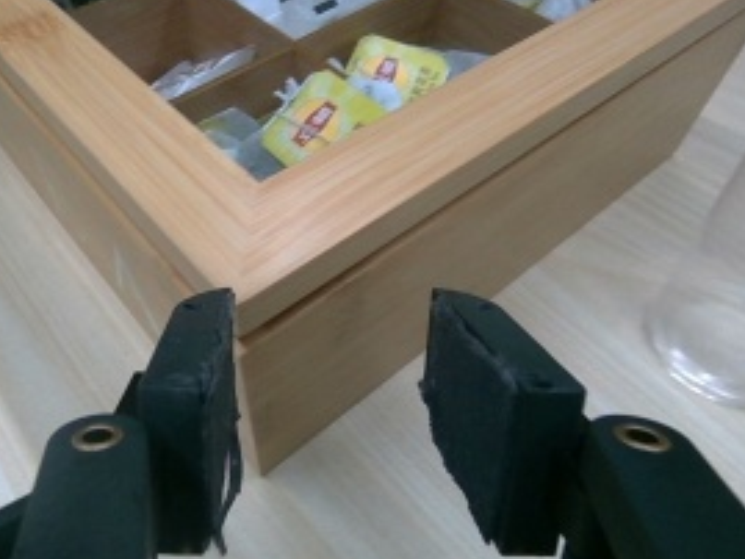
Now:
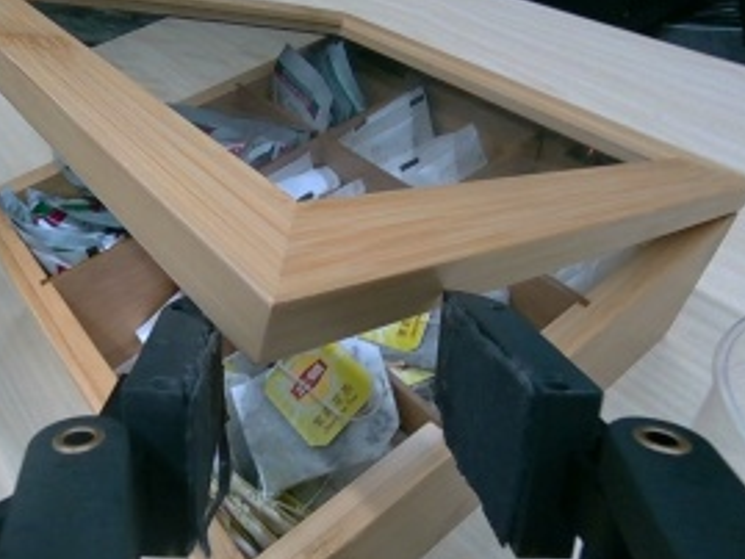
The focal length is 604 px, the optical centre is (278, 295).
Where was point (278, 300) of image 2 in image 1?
moved
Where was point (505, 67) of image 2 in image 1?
out of view
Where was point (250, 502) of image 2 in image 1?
hidden
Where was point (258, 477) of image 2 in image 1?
hidden
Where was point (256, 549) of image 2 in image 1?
hidden
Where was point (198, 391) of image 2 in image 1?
on the gripper
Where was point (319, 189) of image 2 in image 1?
out of view
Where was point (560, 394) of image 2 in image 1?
on the gripper
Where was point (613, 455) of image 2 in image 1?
on the gripper
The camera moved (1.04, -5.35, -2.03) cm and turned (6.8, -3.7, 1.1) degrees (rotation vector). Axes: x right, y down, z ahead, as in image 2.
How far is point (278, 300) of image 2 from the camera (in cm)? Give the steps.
In image 1: it moved, so can't triangulate
Depth: about 7.8 cm
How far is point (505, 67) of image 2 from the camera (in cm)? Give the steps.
In image 1: out of view, so can't triangulate
Depth: about 45.5 cm
